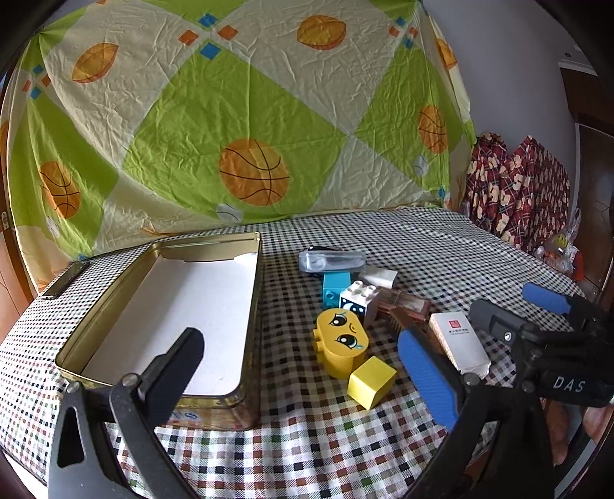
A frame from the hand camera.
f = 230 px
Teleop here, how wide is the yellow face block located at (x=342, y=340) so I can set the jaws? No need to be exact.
4 cm
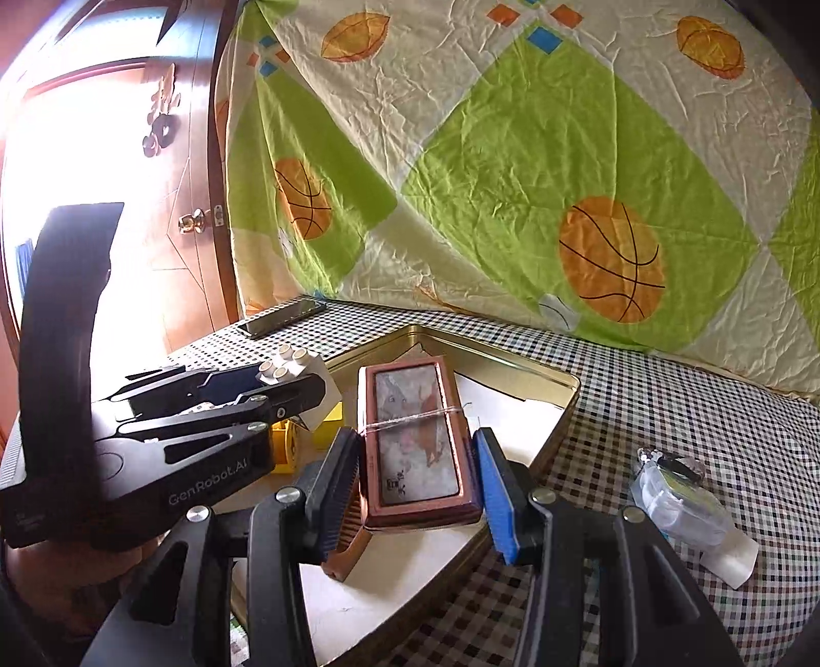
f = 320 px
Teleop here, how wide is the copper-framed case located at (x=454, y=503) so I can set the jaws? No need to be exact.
4 cm
